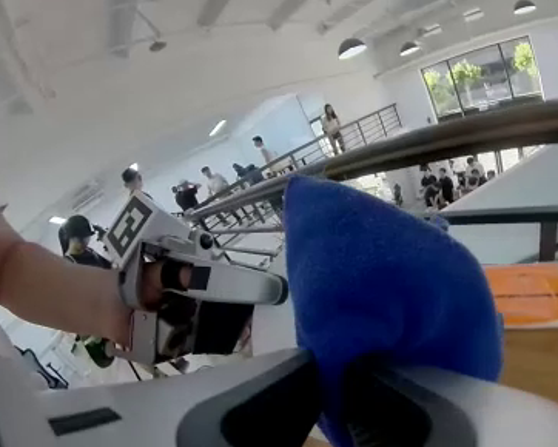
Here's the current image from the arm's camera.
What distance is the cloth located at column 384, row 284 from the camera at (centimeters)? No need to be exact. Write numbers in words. eight centimetres
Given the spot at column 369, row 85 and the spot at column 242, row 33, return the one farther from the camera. the spot at column 369, row 85
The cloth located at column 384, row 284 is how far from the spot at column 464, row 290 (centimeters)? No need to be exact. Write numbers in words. four centimetres
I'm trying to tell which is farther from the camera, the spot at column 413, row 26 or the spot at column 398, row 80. the spot at column 398, row 80
